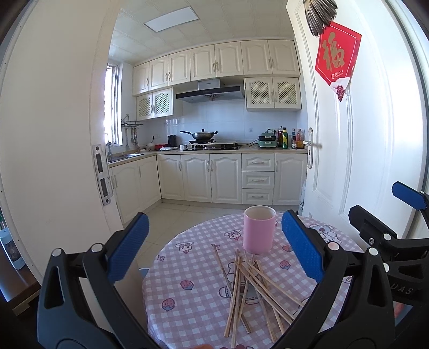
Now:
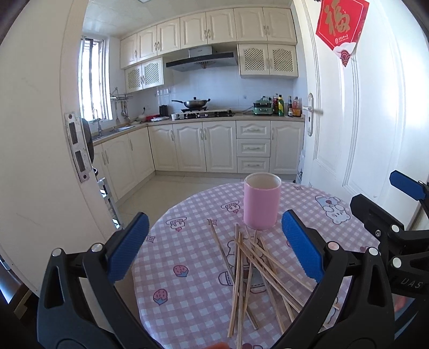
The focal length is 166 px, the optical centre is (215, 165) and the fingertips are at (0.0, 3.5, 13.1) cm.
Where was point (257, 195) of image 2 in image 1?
[255, 225]
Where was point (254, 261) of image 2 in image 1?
[250, 278]
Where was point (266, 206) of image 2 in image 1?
[263, 234]
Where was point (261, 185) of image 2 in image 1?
[258, 216]
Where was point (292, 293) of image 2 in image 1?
[282, 305]
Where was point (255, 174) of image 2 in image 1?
[254, 207]
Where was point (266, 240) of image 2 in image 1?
[262, 262]
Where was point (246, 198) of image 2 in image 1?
[246, 227]
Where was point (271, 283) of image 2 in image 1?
[264, 297]
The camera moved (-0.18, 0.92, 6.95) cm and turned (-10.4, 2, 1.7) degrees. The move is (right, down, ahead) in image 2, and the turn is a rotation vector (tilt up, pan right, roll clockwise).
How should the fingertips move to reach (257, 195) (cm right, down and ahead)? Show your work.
Match in image 1: (255, 225)
Lens distortion: small
Corrected for the turn = (255, 225) rotated by (10.4, -2, -1.7) degrees = (248, 191)
Disparity in x = 248 - 257 = -9 px, too small to triangulate
Estimated depth ≈ 31.8 cm
Right of the camera ≈ 8.3 cm
Down from the camera ≈ 5.9 cm
Offset = (right, down, depth) - fingertips = (8.3, 5.9, 31.8) - (0.0, 3.5, 13.1) = (8.3, 2.4, 18.7) cm
Between the fingers? no
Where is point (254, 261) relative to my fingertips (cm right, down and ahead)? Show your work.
Match in image 1: (250, 278)
Lens distortion: too large to triangulate
Estimated depth ≈ 25.5 cm
Right of the camera ≈ 6.9 cm
Down from the camera ≈ 17.1 cm
Offset = (right, down, depth) - fingertips = (6.9, 17.1, 25.5) - (0.0, 3.5, 13.1) = (6.9, 13.6, 12.4) cm
Between the fingers? no
